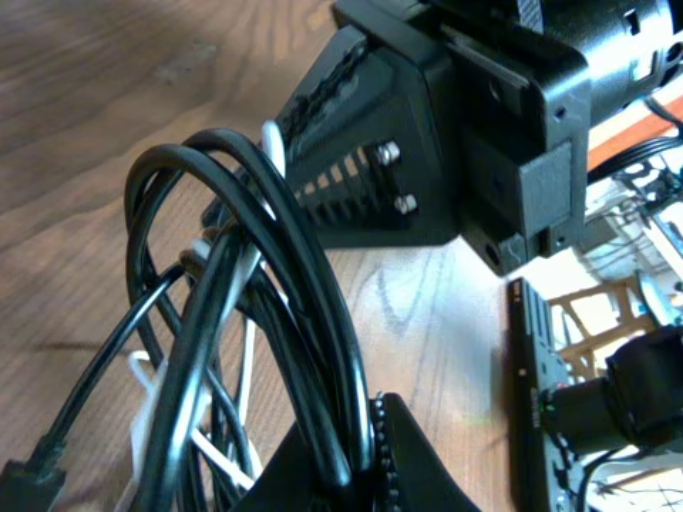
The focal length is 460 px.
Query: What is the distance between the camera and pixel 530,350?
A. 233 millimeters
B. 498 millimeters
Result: B
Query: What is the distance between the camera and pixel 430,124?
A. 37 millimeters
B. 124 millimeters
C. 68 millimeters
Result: B
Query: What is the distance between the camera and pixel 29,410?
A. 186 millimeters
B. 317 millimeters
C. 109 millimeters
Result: A
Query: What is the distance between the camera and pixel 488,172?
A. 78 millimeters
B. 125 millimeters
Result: B
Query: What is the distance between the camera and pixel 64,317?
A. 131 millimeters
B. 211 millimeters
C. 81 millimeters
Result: B
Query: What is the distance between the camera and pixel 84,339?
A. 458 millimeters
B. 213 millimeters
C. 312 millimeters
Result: B
